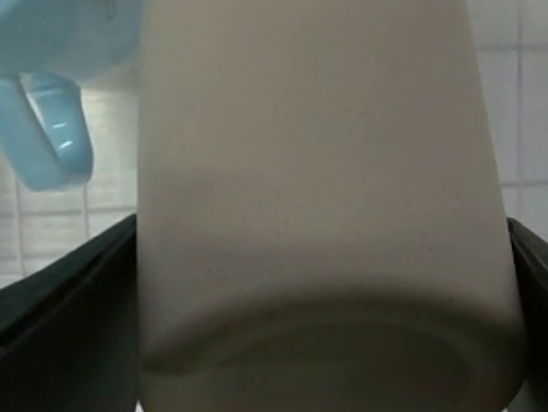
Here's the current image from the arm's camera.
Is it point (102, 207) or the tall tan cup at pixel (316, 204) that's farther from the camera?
point (102, 207)
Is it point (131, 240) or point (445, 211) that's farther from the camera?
point (131, 240)
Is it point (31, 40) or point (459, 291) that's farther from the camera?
point (31, 40)
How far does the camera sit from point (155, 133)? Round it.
0.12 metres
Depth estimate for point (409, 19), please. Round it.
0.12 metres
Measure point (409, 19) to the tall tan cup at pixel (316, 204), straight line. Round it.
0.04 metres
